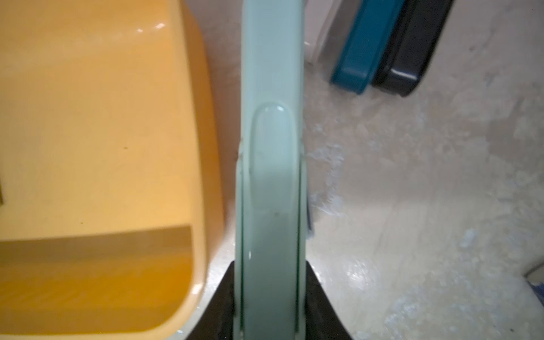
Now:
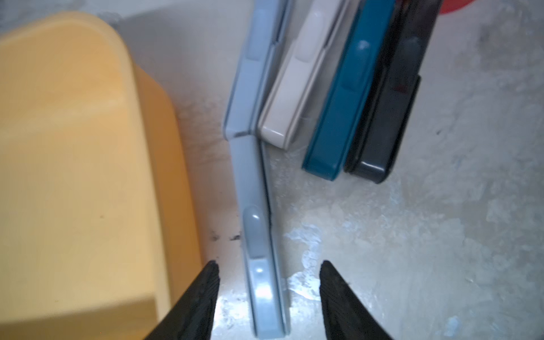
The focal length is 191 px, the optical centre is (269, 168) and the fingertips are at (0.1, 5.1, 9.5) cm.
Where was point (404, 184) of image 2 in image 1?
[431, 102]
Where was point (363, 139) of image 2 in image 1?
[396, 46]
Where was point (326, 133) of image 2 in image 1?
[358, 40]
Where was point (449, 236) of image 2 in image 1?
[473, 153]
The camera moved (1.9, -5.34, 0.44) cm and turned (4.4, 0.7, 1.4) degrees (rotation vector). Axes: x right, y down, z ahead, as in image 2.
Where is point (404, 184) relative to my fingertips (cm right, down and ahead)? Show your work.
Match in image 1: (431, 102)
Lens distortion: small, but non-square pixels can throw off triangulation
Depth by eye ≈ 15.7 cm
Right of the camera ≈ 11.2 cm
Down from the camera ≈ 1.2 cm
From the fingertips = (right, down, depth) - fingertips = (11.2, 1.2, 15.7) - (0.1, 5.1, 9.5) = (11.1, -3.9, 6.2) cm
Between the fingers? no
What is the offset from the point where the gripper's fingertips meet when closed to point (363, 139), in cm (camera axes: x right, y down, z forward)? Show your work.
Match in image 1: (396, 46)
Lens distortion: small
Without the rotation = (396, 46) rotated by (-4.4, -0.7, -1.4) degrees = (384, 64)
Parallax in y = 64 - 139 = -75 px
Pixels from centre = 64 - 168 = -104 px
Depth = (focal length × move down - pixels from centre × move ahead) / parallax = (191 × (-5.34) - (-104) × 0.44) / (-75) = (-1019.94 - (-45.76)) / (-75) = -974.18 / (-75) = 13.0 cm
Right of the camera ≈ 6.4 cm
Down from the camera ≈ -1.8 cm
From the fingertips = (right, down, depth) - fingertips = (6.4, -1.8, 13.0) - (0.1, 5.1, 9.5) = (6.3, -6.9, 3.5) cm
Between the fingers? no
